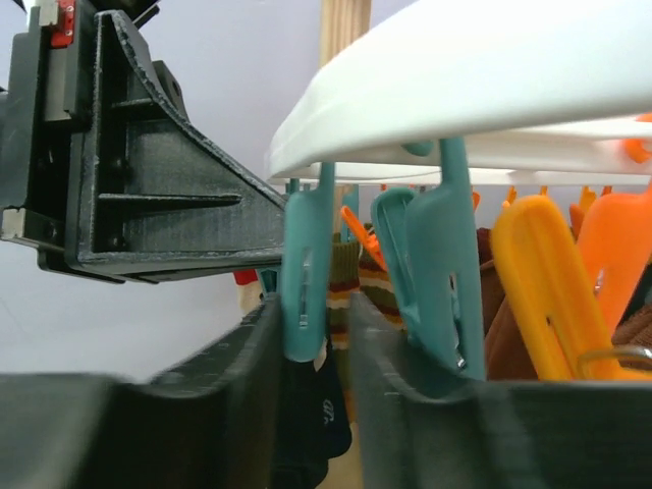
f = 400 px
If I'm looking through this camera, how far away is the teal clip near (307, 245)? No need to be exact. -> 0.12 meters
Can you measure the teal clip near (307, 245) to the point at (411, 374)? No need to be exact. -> 0.06 meters
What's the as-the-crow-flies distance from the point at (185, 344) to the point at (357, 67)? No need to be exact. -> 0.57 meters
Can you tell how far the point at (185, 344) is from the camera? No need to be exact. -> 0.58 meters
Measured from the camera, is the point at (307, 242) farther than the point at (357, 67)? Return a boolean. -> true
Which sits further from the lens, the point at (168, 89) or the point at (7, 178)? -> the point at (168, 89)
